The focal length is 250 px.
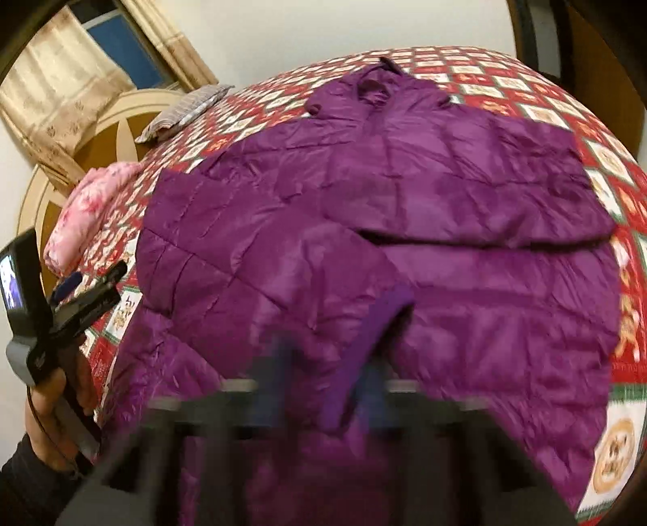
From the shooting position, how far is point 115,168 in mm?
719

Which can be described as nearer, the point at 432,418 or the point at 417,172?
the point at 432,418

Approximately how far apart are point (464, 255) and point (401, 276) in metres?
0.043

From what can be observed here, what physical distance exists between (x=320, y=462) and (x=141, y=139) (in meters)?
1.719

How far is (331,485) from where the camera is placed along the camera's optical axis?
0.089m

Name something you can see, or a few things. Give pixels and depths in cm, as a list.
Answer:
- purple padded coat [425, 242]: 14.6 cm

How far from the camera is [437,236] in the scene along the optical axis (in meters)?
0.142

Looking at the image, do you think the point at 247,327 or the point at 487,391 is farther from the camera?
the point at 247,327

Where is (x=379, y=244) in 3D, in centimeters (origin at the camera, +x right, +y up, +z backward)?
(4.1, 2.1, -15.7)

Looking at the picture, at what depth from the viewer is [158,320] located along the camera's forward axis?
208mm

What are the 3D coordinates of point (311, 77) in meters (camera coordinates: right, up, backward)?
(-0.014, 0.679, -0.645)

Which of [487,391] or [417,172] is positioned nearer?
[487,391]

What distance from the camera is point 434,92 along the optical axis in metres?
0.243

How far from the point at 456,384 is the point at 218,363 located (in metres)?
0.145

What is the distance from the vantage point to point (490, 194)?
0.146 metres

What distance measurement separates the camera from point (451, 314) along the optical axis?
0.382 ft

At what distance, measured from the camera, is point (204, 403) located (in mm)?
67

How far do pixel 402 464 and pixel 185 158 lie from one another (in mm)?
714
